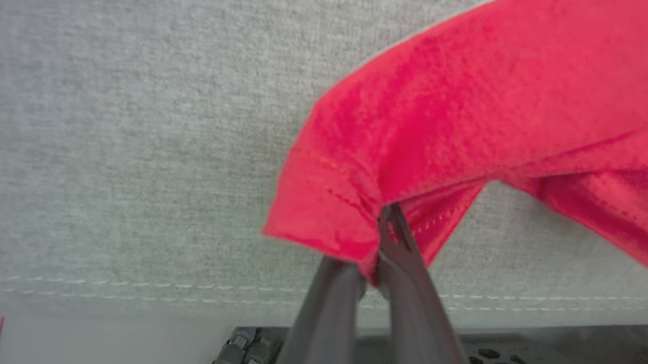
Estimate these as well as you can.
Input: In the actual world, the surface at 51,199 is how far from the surface at 236,183? Tell me briefly.
Output: Just about 56 millimeters.
Input: Need depth of the surface at 409,12 from the camera. Answer in a sentence.
Output: I'd say 92 millimeters.
Input: From the camera, how far is the surface at 90,52? Tell me briefly.
Output: Close to 94 millimeters.
Input: How far from the camera would you say the surface at 236,183 is? Tell me briefly.
Output: About 105 millimeters.
Input: Where along the depth axis is the surface at 58,211, counting from the camera? Answer in a sentence.
Output: It's about 107 millimeters away.
Input: Would you say the surface at 485,250 lies more than 51 millimeters from where the camera is?
Output: yes
Input: i need the depth for the surface at 51,199
Answer in a sentence.
Output: Its depth is about 106 millimeters.
Input: Find the distance between the surface at 174,160 and the camera. Tell me briefly.
Output: Looks like 102 millimeters.
